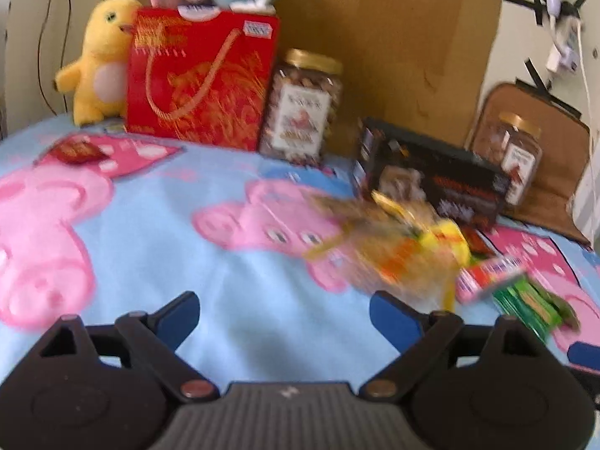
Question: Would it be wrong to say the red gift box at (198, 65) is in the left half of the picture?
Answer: no

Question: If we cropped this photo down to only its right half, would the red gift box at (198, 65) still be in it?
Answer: no

